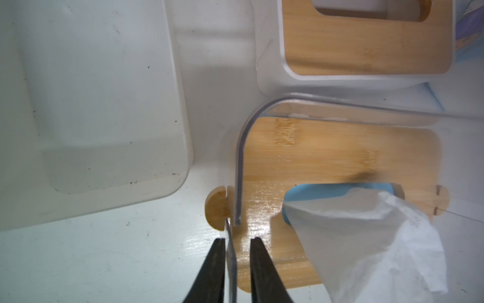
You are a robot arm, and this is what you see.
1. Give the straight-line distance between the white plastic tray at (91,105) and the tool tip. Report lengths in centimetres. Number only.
16.4
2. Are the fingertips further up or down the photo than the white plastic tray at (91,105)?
down
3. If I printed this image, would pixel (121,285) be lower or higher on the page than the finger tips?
lower
